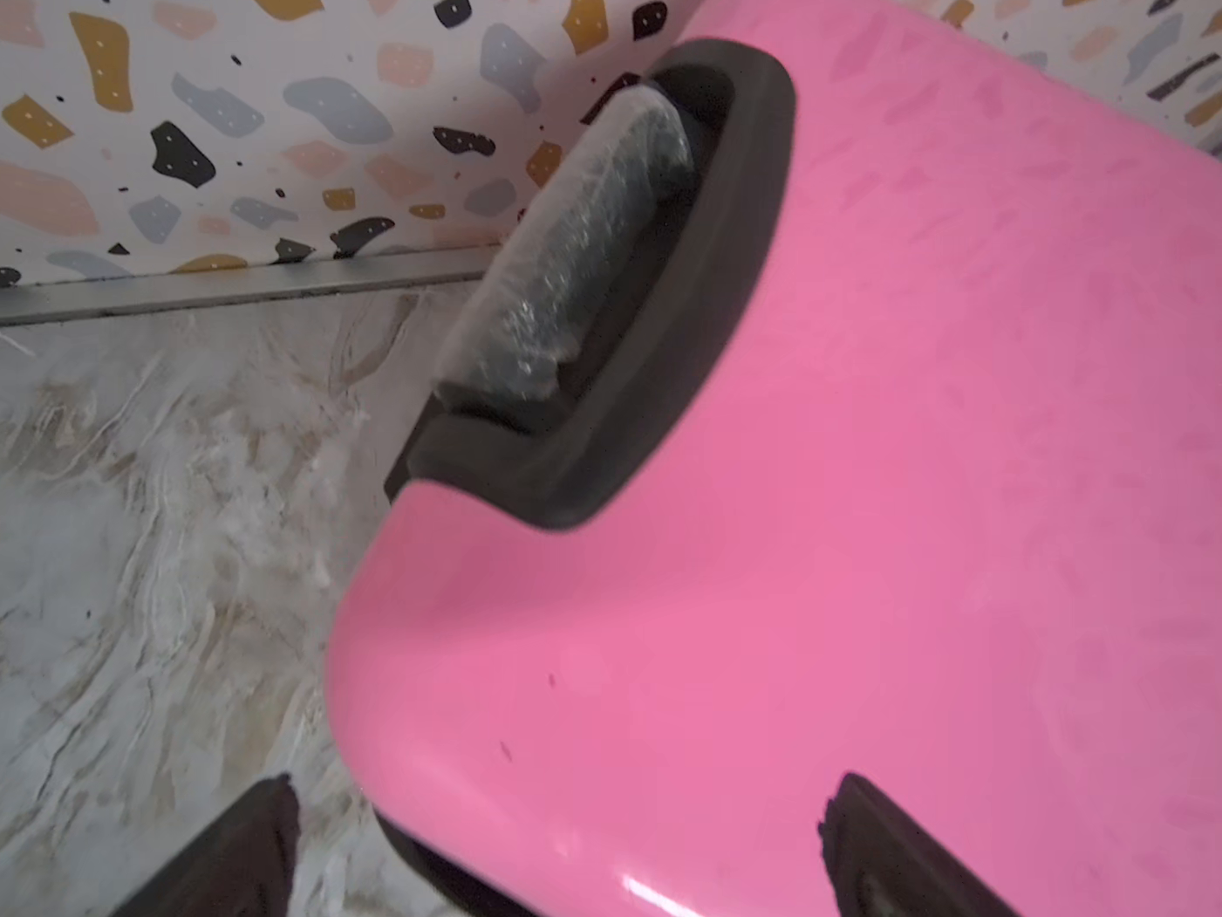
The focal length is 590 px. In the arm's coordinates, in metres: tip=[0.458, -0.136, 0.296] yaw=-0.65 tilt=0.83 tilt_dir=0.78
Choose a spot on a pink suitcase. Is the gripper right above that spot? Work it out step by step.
Pink suitcase: at (936, 527)
Spot straight below the gripper: (527, 762)
Offset right in the picture ≈ 0.119 m
Offset up in the picture ≈ 0.059 m
Picture right, in the arm's axes = (cos(yaw), sin(yaw)) = (cos(-0.65), sin(-0.65)) = (0.796, -0.605)
Picture up, in the arm's axes = (-sin(yaw), cos(yaw)) = (0.605, 0.796)
Move = offset right × picture right + offset up × picture up = 0.119 × (0.796, -0.605) + 0.059 × (0.605, 0.796) = (0.130, -0.025) m
Target = tip + move = (0.458, -0.136) + (0.130, -0.025) = (0.588, -0.161) m
Length of the move = √(0.130² + (-0.025)²) = 0.132 m
Lined up (within 0.02 m)? 0.132 ≥ 0.02, so no
